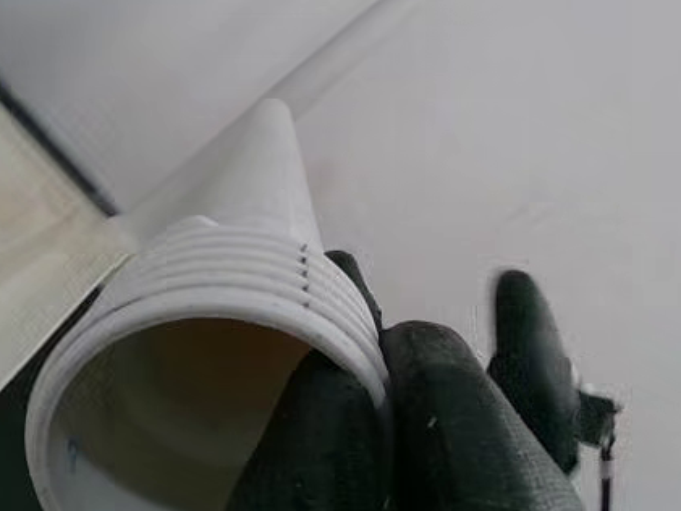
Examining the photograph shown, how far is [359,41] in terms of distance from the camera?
2.683 ft

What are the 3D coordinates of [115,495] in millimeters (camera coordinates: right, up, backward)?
(-32, -34, -91)

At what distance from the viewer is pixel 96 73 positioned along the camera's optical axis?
2.699 feet

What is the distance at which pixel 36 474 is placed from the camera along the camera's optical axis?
78 millimetres

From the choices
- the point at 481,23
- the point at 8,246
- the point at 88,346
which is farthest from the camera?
the point at 481,23

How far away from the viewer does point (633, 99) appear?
0.838 meters

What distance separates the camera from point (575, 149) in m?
0.839

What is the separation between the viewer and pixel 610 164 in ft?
2.756

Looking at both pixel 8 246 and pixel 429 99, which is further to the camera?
pixel 429 99

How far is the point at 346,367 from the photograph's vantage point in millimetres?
75

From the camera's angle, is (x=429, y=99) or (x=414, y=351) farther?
(x=429, y=99)

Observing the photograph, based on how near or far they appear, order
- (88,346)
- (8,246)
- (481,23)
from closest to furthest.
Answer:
1. (88,346)
2. (8,246)
3. (481,23)

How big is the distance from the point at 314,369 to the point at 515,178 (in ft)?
2.643

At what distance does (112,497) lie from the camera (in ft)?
0.296

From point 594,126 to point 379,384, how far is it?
84.2cm

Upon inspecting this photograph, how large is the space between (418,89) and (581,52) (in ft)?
0.678

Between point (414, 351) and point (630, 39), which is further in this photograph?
point (630, 39)

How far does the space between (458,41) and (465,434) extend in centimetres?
81.6

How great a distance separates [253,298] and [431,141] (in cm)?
78.6

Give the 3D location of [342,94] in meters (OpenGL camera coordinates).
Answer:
(0.001, 0.198, -0.825)

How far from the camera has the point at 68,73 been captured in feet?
2.688

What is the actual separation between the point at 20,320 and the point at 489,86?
2.101 feet

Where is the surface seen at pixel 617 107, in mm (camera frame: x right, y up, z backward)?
(344, 184, -837)
